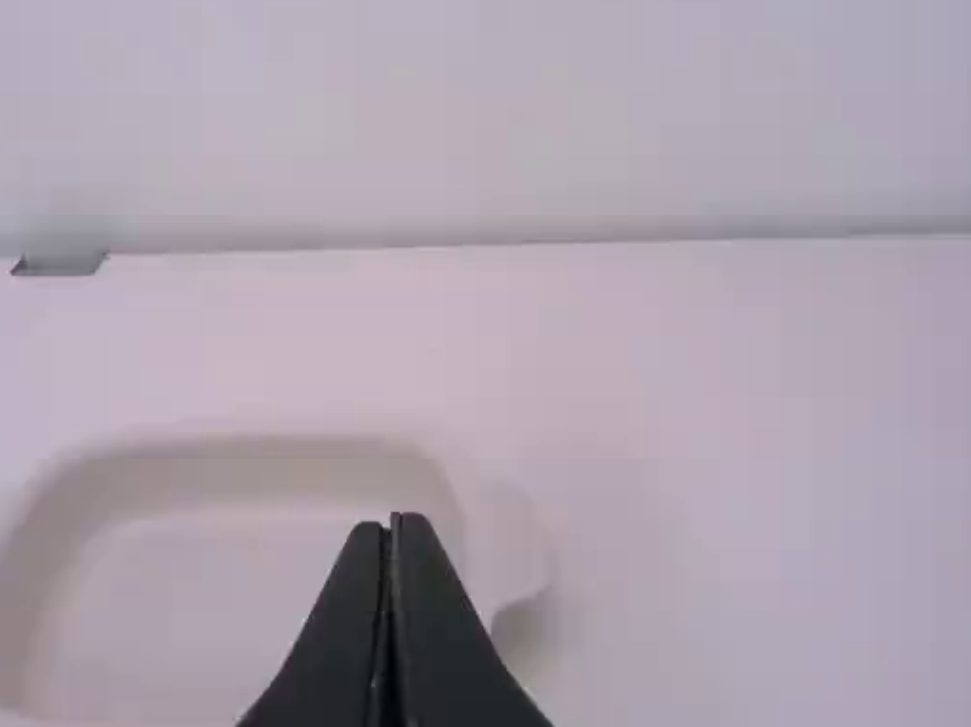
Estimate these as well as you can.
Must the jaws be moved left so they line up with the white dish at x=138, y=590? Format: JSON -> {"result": true}
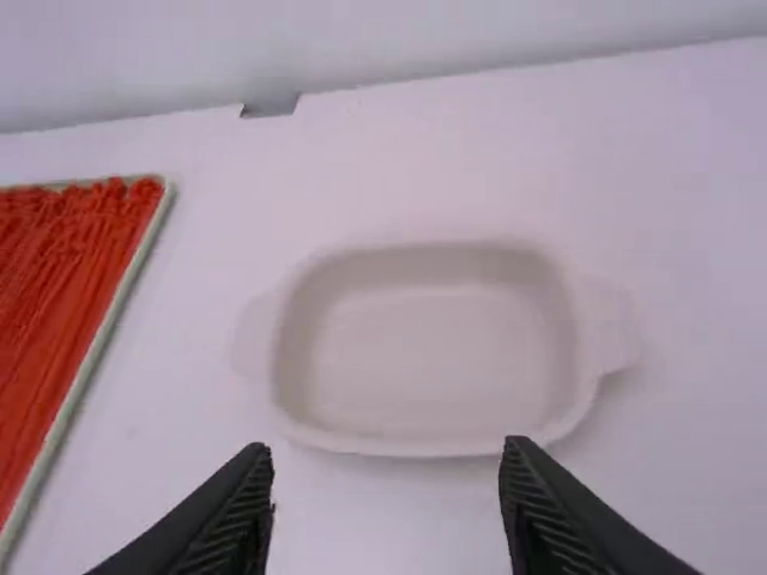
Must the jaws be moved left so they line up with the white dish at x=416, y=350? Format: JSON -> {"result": false}
